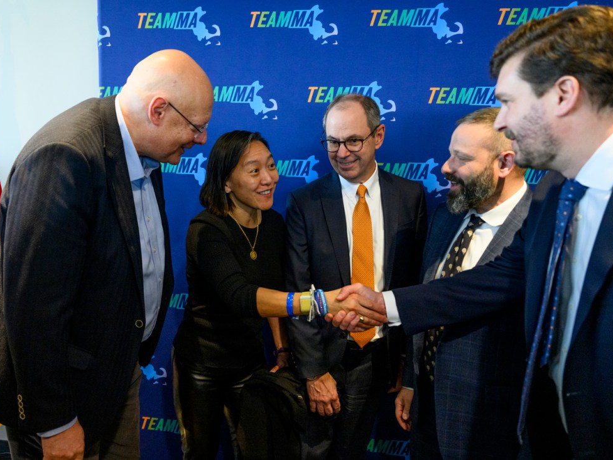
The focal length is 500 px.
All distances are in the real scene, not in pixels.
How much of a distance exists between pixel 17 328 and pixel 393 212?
180 cm

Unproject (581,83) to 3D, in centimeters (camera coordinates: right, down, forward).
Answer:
(77, -41, 141)

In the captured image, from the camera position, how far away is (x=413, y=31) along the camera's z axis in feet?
9.66

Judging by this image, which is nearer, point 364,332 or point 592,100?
point 592,100

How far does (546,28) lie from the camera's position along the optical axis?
58.3 inches

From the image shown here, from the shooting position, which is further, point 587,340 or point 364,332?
point 364,332

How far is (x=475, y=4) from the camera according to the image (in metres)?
2.90

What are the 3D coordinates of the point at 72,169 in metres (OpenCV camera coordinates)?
(-0.71, -0.18, 1.51)

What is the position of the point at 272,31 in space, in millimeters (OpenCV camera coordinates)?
(-203, -1196, 3034)

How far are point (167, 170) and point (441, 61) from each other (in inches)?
71.4

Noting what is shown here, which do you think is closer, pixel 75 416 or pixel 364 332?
pixel 75 416

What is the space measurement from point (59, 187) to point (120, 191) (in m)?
0.23

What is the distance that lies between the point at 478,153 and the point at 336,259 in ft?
2.80

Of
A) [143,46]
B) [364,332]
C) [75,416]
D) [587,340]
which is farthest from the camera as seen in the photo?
[143,46]

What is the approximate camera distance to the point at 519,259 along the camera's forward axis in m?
1.91

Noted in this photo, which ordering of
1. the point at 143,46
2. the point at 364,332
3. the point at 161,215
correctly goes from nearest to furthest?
the point at 161,215
the point at 364,332
the point at 143,46

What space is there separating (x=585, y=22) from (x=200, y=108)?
4.23 ft

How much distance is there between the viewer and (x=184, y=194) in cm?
325

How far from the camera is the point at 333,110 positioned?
2.66m

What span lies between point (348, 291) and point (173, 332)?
153 centimetres

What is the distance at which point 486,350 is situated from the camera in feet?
6.56

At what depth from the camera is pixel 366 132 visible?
263 cm

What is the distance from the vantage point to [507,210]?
2145mm
